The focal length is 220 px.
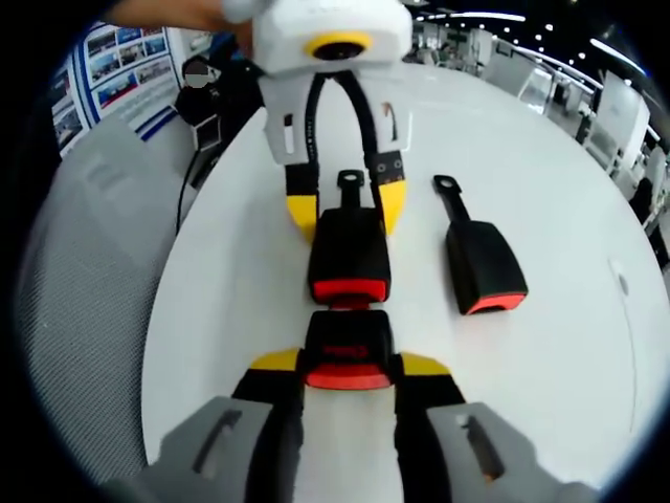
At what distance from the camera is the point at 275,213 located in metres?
0.21

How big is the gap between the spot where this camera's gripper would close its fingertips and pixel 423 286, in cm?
7.3

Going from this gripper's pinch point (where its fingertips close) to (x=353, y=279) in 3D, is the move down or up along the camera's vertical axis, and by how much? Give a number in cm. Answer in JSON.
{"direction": "up", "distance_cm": 4.8}

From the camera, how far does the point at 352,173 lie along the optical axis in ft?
0.74

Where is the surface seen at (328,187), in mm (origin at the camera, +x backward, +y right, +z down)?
(-224, -16, -73)

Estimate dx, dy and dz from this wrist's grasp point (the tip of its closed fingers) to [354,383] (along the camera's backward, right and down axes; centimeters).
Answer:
(2.4, 0.1, 0.4)

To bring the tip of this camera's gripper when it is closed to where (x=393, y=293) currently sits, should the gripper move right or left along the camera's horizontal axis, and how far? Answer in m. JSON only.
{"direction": "right", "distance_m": 0.031}

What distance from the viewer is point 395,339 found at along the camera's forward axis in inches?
5.31

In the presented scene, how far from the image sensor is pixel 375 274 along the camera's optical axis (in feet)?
0.42

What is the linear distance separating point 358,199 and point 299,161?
78mm

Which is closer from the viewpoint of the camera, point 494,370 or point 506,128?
point 494,370

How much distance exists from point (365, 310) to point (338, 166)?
184mm

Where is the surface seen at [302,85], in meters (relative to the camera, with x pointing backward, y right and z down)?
(-0.103, -0.025, -0.104)

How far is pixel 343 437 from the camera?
10.0 cm

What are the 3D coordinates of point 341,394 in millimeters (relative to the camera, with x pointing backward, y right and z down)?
(-117, -1, 85)

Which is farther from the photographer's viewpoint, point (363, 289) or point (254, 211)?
point (254, 211)

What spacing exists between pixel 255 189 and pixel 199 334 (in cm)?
16.9

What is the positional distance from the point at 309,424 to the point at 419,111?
1.634 feet

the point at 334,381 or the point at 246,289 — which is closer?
the point at 334,381

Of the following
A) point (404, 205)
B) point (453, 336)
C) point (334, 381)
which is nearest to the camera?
point (334, 381)

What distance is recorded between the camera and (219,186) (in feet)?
0.82

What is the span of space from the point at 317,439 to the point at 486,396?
0.11 meters

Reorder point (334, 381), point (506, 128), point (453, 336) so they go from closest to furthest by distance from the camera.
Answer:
point (334, 381), point (453, 336), point (506, 128)

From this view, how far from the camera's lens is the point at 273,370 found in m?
0.08

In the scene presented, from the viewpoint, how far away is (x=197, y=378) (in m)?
0.12

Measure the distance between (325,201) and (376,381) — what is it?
0.17 m

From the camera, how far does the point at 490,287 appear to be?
11.8 cm
